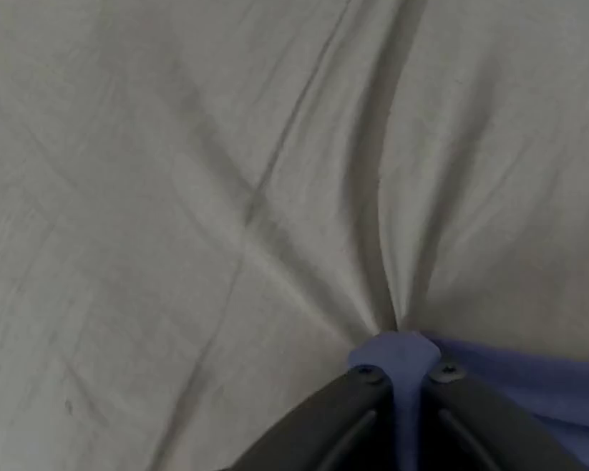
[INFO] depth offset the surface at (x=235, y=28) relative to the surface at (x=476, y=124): 2.0 cm.
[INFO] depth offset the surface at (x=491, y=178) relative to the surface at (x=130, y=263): -2.3 cm.
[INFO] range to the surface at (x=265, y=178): 10.9 cm.
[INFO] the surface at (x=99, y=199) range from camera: 12.0 cm.
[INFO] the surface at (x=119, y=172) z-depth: 11.9 cm.
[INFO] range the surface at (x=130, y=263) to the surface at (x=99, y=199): 2.2 cm.
